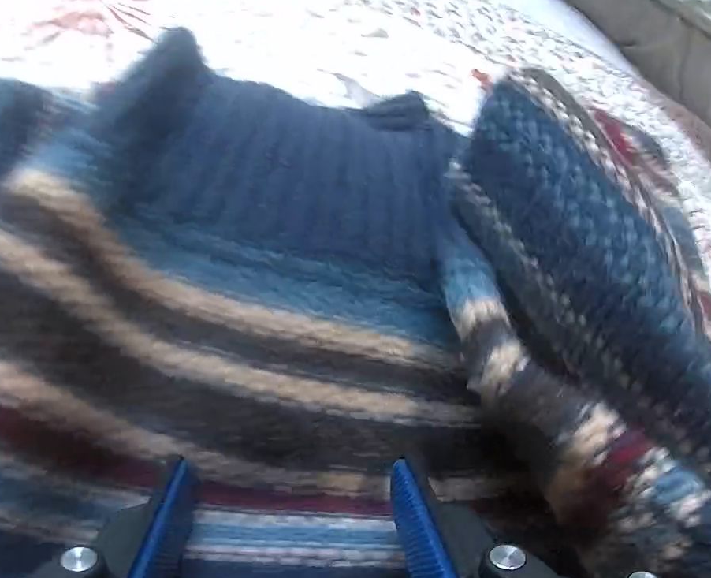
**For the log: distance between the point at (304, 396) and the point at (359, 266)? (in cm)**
4.7 centimetres.

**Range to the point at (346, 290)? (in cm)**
15.2 centimetres.

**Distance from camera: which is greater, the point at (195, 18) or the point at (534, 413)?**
The point at (195, 18).

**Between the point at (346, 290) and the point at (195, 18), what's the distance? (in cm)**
18.5 centimetres.

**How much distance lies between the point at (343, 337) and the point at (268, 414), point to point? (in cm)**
3.3 centimetres.

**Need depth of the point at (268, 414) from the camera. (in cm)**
12.7 centimetres.

